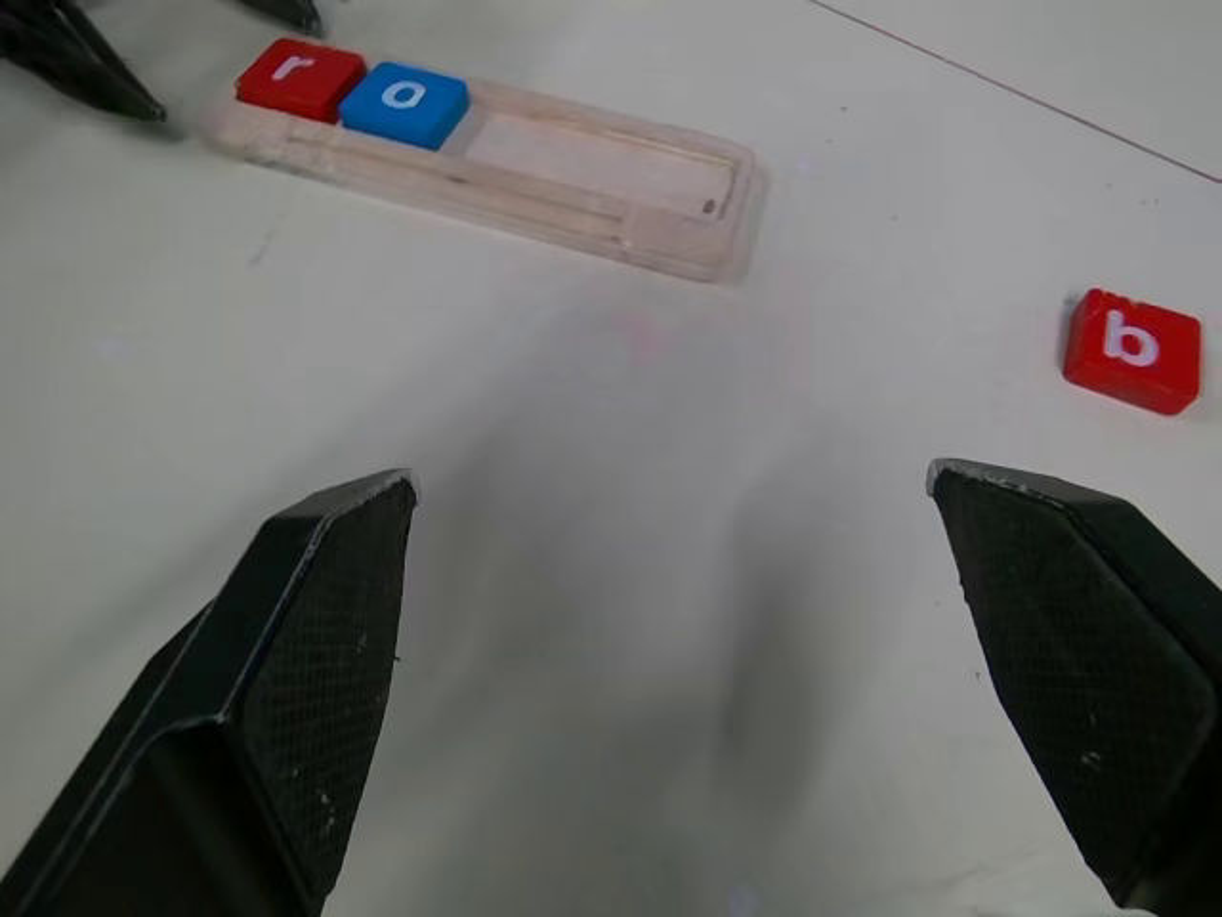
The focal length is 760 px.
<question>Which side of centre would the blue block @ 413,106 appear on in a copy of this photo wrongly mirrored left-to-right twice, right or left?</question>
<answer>left</answer>
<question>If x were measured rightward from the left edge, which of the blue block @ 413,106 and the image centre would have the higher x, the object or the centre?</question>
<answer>the centre</answer>
